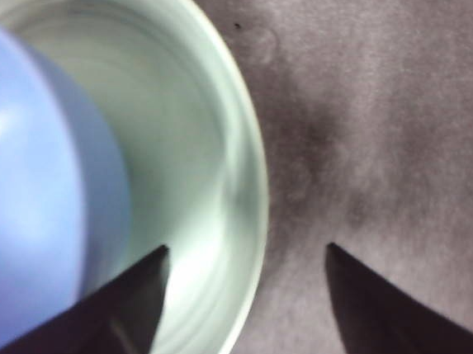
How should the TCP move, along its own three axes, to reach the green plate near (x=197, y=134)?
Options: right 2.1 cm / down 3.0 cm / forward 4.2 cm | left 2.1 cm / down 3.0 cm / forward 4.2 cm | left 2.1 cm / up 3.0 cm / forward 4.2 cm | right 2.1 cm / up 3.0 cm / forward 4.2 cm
left 2.1 cm / up 3.0 cm / forward 4.2 cm

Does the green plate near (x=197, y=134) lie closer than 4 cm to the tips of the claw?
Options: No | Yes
No

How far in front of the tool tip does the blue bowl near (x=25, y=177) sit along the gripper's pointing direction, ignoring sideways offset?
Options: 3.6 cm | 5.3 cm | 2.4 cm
5.3 cm

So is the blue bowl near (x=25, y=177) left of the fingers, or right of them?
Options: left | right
left

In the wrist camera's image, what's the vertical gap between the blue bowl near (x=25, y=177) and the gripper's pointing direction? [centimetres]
up 0.7 cm

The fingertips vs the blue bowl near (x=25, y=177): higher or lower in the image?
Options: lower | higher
lower

